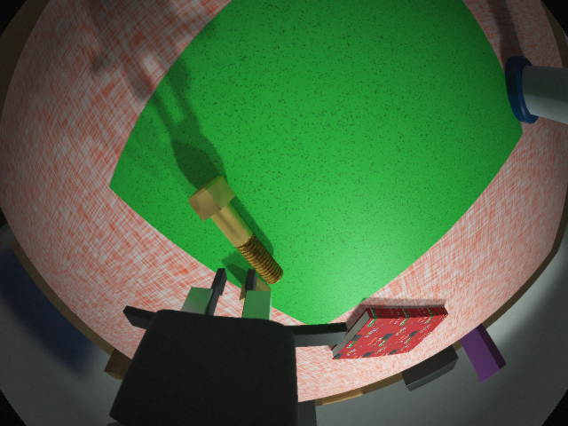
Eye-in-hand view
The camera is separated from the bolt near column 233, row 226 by 6.0 inches.
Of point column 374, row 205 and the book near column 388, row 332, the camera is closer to point column 374, row 205.
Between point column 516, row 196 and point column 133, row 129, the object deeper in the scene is point column 516, row 196.
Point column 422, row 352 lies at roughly 13.9 inches from the camera.
